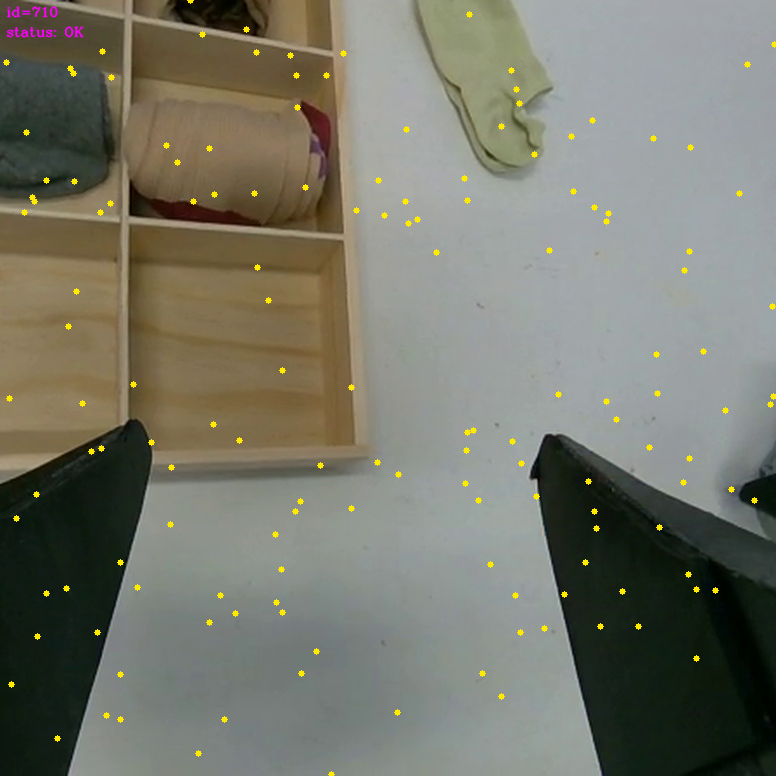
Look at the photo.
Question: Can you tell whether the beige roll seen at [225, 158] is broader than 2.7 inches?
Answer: No.

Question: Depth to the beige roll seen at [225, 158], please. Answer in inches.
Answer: About 12.8 inches.

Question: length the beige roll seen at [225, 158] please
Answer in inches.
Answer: That's around 3.8 inches.

